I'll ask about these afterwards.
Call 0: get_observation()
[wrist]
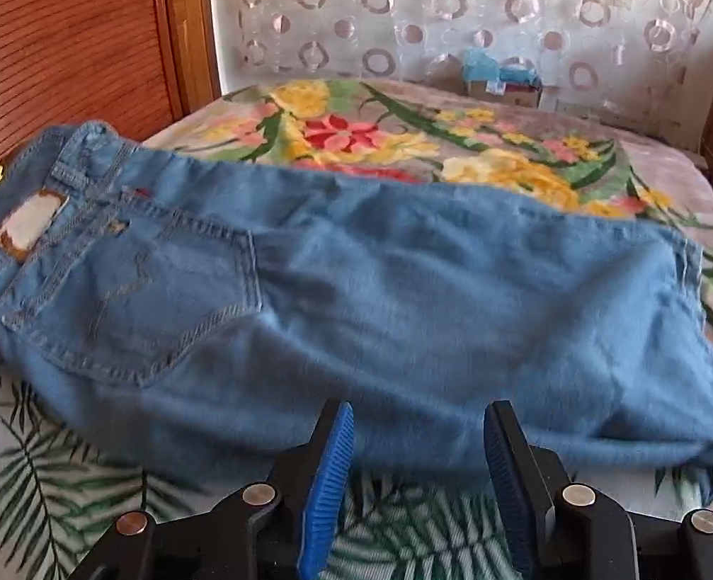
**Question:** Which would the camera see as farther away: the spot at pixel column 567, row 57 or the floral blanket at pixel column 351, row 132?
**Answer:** the spot at pixel column 567, row 57

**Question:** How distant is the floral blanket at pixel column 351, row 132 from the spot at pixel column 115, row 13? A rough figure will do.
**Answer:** They're about 0.8 m apart.

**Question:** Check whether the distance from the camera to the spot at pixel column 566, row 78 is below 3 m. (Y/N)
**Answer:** Y

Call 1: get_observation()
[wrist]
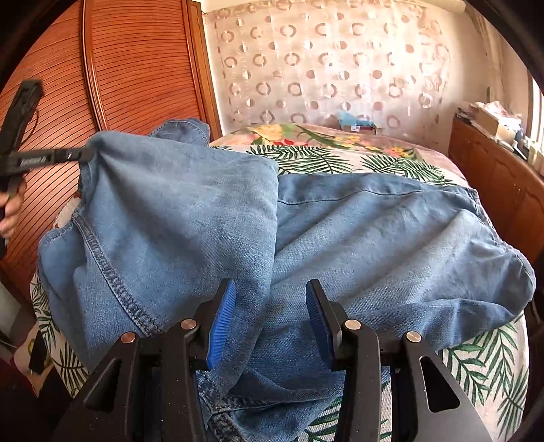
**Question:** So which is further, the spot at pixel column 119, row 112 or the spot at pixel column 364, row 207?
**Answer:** The spot at pixel column 119, row 112 is further.

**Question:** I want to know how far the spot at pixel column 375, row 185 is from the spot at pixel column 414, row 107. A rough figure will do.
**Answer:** Approximately 2.0 m.

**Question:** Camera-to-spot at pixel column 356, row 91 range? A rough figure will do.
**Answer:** The depth is 1.5 m.

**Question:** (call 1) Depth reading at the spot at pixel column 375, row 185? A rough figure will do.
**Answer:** I'd estimate 0.2 m.

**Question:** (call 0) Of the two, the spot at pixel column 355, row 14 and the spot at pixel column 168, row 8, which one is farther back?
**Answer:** The spot at pixel column 355, row 14, it's more distant.

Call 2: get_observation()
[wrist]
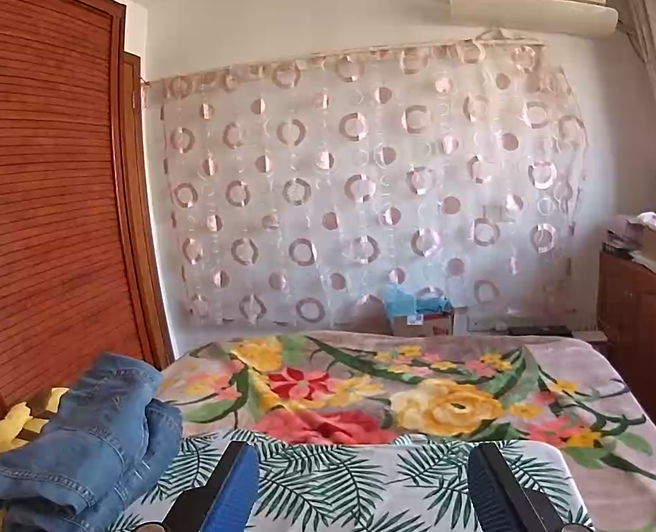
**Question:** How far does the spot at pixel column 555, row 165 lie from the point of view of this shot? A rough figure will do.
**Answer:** The camera is 2.1 m from the spot at pixel column 555, row 165.

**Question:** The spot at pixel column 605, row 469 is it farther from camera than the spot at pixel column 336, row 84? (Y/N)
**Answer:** N

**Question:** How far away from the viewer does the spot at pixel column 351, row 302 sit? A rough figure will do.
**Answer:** Estimated at 2.5 m.

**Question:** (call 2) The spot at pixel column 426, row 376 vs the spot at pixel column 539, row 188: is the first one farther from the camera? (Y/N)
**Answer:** N

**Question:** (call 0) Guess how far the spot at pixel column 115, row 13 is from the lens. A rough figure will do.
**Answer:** Looks like 0.9 m.

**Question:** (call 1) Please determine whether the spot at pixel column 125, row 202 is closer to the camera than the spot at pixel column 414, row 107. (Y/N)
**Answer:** Y

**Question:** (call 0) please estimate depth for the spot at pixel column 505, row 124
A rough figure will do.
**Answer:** Maybe 1.2 m.

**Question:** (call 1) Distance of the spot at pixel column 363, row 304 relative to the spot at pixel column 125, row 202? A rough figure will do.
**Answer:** Around 0.2 m, point to point.

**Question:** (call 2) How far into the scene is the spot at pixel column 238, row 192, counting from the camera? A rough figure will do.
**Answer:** 2.5 m or so.

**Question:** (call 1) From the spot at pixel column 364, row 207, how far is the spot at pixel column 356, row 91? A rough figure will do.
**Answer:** roughly 2.0 m

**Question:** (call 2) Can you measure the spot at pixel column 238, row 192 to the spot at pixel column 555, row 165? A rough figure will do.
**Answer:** 1.8 m or so.

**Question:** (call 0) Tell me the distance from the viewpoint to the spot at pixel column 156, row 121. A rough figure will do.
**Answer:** 1.2 m or so.

